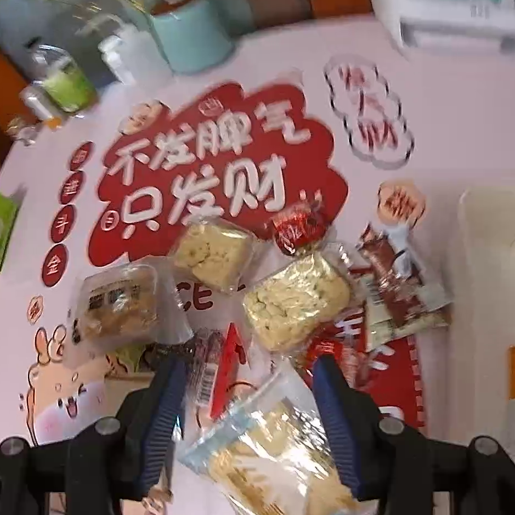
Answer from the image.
Operator: Which border of the image, left or right, is farther from the brown sachet near x=397, y=292?
[A] right
[B] left
Robot: B
Operator: To remove the brown sachet near x=397, y=292 from the shot by discarding one half, left or right, which half goes?
[A] left
[B] right
Robot: B
Operator: If you guide a person sharing the camera's view toward the darker biscuit pack near x=118, y=305 by clock directions, with 12 straight ahead, is it closer to 9 o'clock or 3 o'clock?
[A] 3 o'clock
[B] 9 o'clock
Robot: B
Operator: In image coordinates where y increases downward, which object has the smaller y value: the brown sachet near x=397, y=292 or the blue-edged cracker pack near x=284, y=479?
[A] the blue-edged cracker pack
[B] the brown sachet
Robot: B
Operator: Someone told to hand over the right one of the darker biscuit pack near x=118, y=305 and the blue-edged cracker pack near x=284, y=479, as seen in this photo, gives the darker biscuit pack near x=118, y=305. Was that wrong?
[A] yes
[B] no
Robot: A
